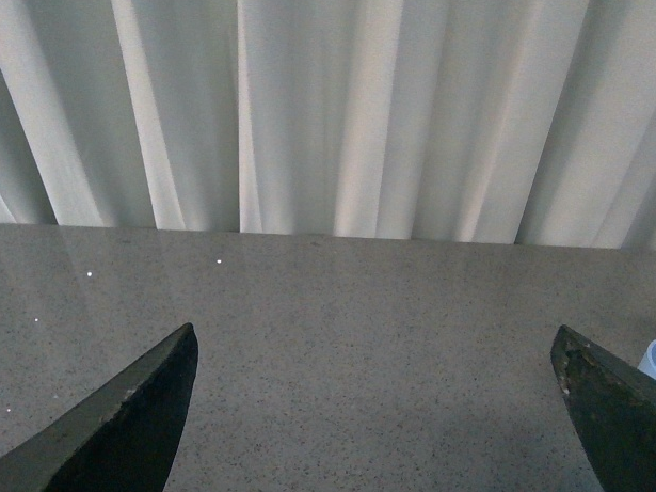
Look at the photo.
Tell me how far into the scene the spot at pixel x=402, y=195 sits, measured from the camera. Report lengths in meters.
I'd estimate 0.64 m.

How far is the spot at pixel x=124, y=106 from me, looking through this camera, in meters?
Around 0.59 m.

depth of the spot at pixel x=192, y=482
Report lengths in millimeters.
338 mm, roughly.

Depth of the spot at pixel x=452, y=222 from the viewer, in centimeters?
The spot at pixel x=452, y=222 sits about 69 cm away.

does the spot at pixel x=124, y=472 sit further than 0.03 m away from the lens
yes

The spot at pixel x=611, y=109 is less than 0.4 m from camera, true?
no

